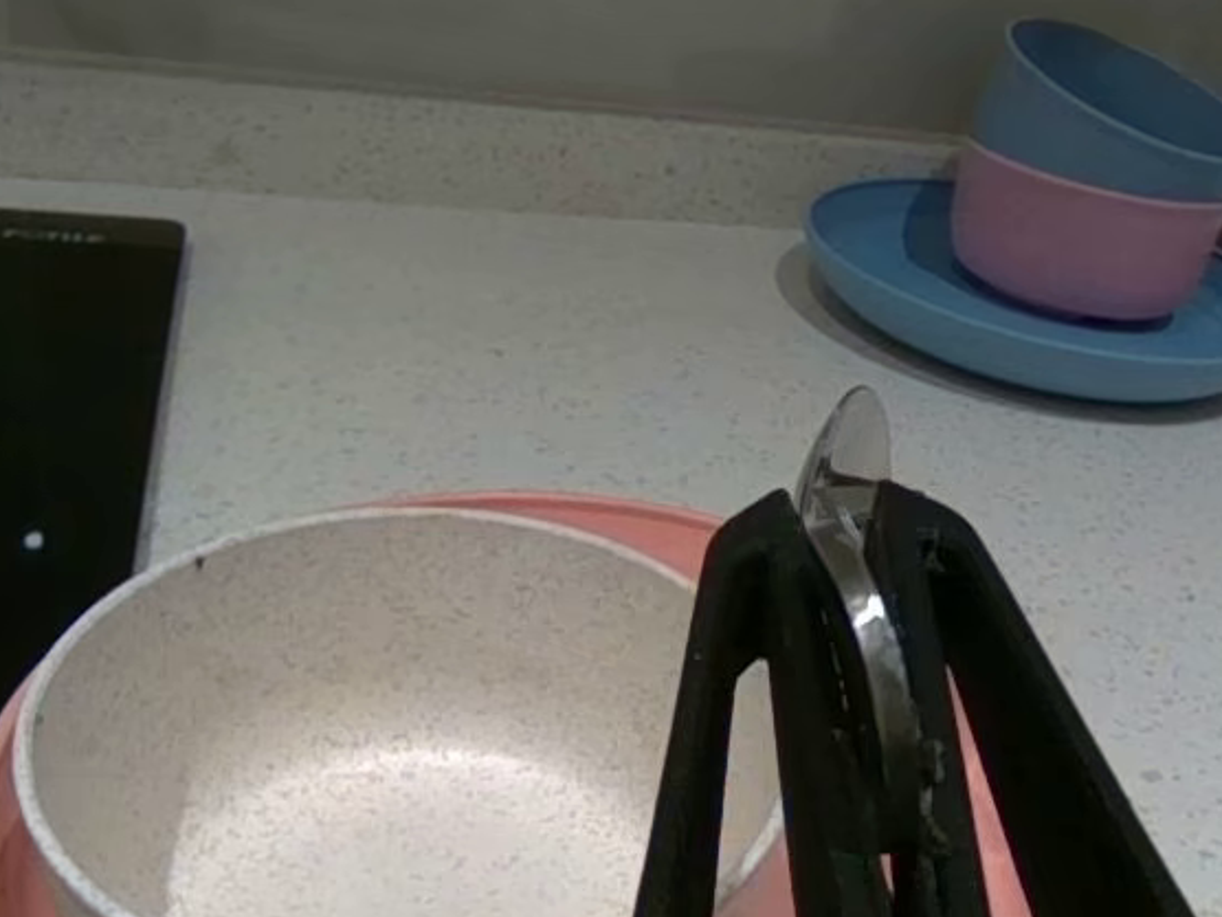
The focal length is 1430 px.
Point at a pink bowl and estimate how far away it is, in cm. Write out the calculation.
Position in the image: (1095, 251)
Edges: (952, 211), (1202, 272)
Size in the image = √((1202 - 952)² + (272 - 211)²) = 257 px
Actual size ≈ 10.8 cm
Depth = focal length · actual size / size in the image = 1430 · 10.8 / 257 = 60.1 cm
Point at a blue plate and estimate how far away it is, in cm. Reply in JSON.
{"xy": [1095, 366], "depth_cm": 52.6}
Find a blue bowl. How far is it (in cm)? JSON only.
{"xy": [1084, 141], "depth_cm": 56.2}
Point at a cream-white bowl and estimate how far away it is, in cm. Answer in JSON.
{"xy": [343, 724], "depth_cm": 28.0}
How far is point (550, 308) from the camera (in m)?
0.541
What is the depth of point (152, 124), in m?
0.579
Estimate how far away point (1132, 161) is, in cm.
56.0
